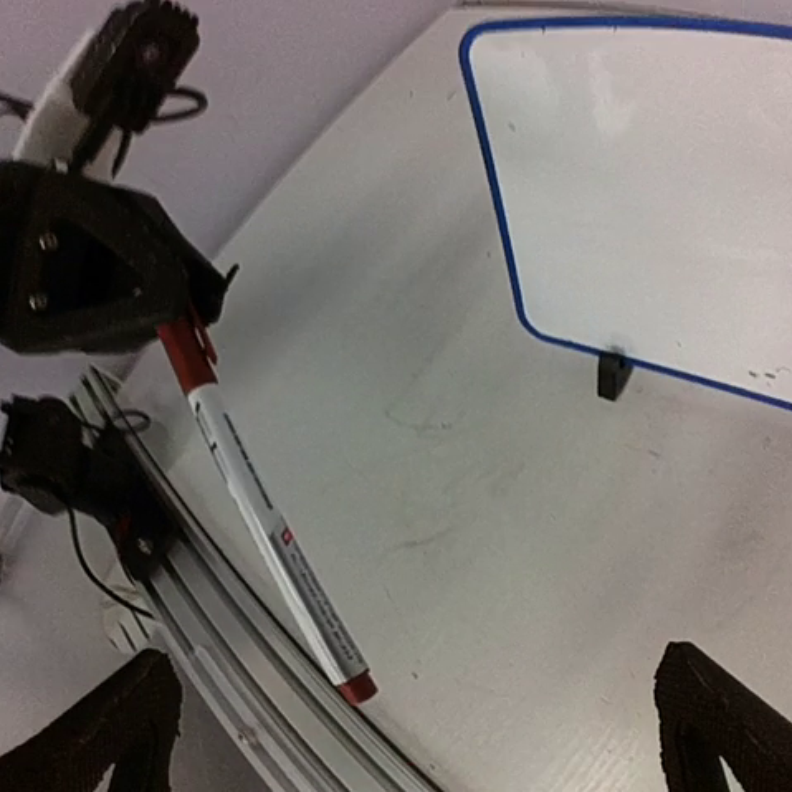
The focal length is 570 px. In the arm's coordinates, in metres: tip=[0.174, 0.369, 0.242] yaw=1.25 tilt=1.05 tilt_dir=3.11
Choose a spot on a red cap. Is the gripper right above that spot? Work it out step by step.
Red cap: at (357, 691)
Where the gripper would land: (618, 677)
Error right in the picture ~ -0.041 m
Error up in the picture ~ -0.002 m
Picture right, in the arm's axes = (cos(yaw), sin(yaw)) = (cos(1.25), sin(1.25)) = (0.315, 0.949)
Picture up, in the arm's axes = (-sin(yaw), cos(yaw)) = (-0.949, 0.315)
Move = error right * picture right + error up * picture up = -0.041 * (0.315, 0.949) + (-0.002) * (-0.949, 0.315) = (-0.011, -0.040) m
Goal = tip + move = (0.174, 0.369) + (-0.011, -0.040) = (0.163, 0.329) m
Length of the move = sqrt((-0.011)**2 + (-0.040)**2) = 0.041 m
Lined up (within 0.02 m)? 0.041 >= 0.02, so no
